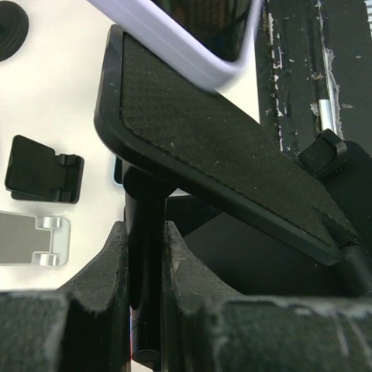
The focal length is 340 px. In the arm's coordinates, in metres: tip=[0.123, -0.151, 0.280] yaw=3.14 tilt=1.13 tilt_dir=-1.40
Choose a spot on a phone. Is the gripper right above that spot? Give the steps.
Phone: at (183, 35)
Going straight down, the gripper lands at: (228, 249)
Gap right in the image ≈ 0.029 m (measured in the arm's xy plane; from this camera angle, the point appears left of the landing spot)
Gap up in the image ≈ 0.060 m
Image right, in the arm's axes = (cos(yaw), sin(yaw)) = (cos(3.14), sin(3.14)) = (-1.000, 0.002)
Image up, in the arm's axes = (-sin(yaw), cos(yaw)) = (-0.002, -1.000)
Move = gap right × image right + gap up × image up = 0.029 × (-1.000, 0.002) + 0.060 × (-0.002, -1.000) = (-0.029, -0.060) m
New position = tip + move = (0.123, -0.151) + (-0.029, -0.060) = (0.094, -0.211) m
Length of the move = √((-0.029)² + (-0.060)²) = 0.067 m
Lined up (within 0.02 m)? 0.067 ≥ 0.02, so no
